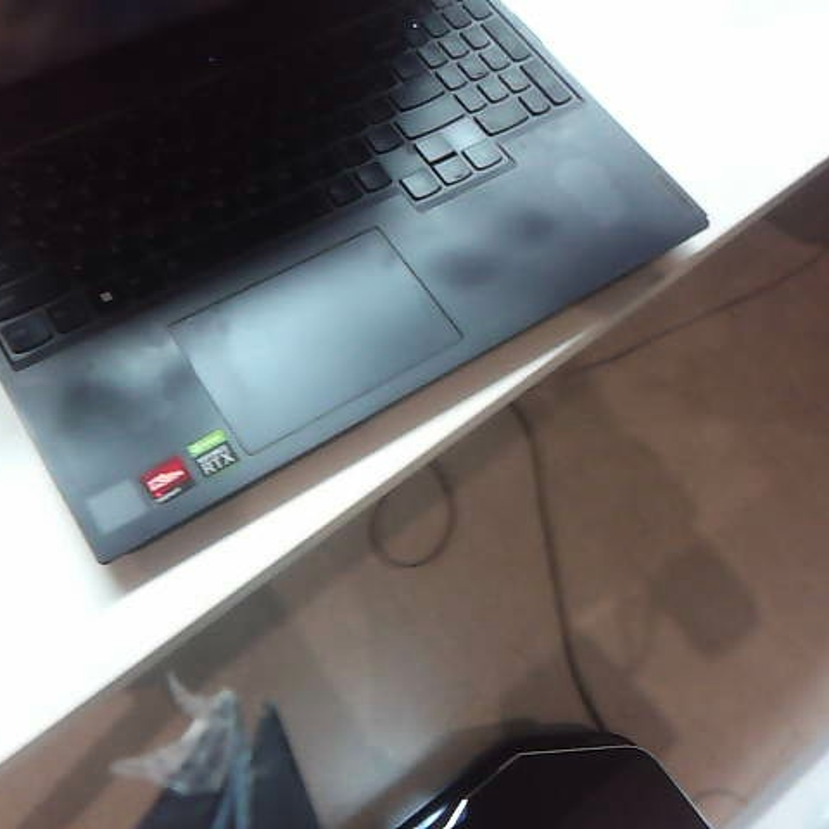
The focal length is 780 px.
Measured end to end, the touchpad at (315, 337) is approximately 11.9cm.
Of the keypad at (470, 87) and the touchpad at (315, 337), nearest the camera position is the touchpad.
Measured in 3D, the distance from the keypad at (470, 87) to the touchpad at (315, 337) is 19.0cm.
